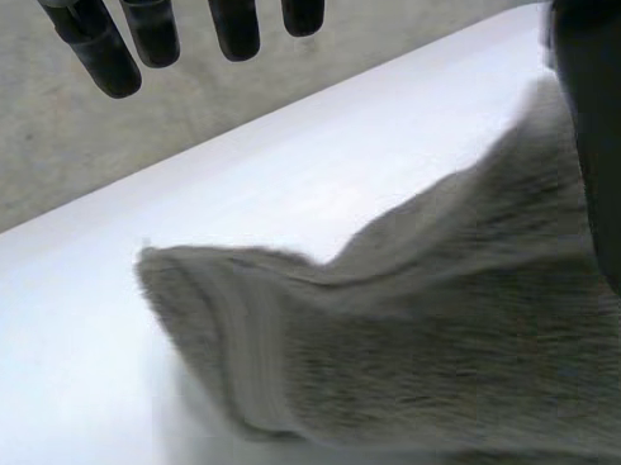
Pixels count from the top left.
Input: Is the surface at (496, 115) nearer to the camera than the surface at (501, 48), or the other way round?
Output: the surface at (496, 115)
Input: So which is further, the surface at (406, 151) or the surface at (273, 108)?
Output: the surface at (273, 108)
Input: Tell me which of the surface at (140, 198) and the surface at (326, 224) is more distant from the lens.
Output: the surface at (140, 198)
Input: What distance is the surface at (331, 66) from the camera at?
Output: 79.6 cm
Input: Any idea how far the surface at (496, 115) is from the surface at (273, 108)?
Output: 37.9 cm
